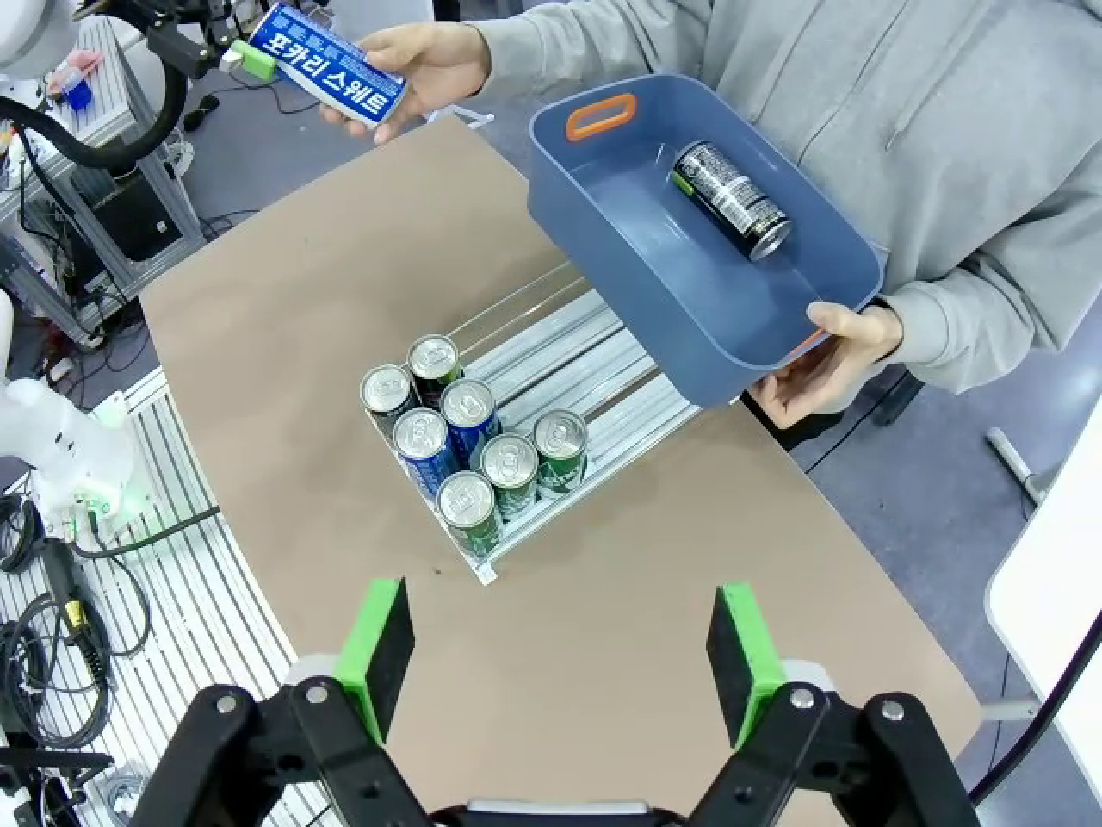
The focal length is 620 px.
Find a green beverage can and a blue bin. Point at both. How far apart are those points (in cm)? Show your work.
Green beverage can: pixel (465, 503), depth ~ 54.0 cm
Blue bin: pixel (656, 240), depth ~ 54.3 cm
Gap across the image ~ 29.3 cm
Depth gap = 54.3 - 54.0 = 0.3 cm
Total distance = sqrt(gap across the image**2 + depth gap**2) = sqrt(29.3**2 + 0.3**2) = 29.3 cm
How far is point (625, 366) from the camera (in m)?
0.747
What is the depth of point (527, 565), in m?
0.657
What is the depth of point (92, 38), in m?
1.422
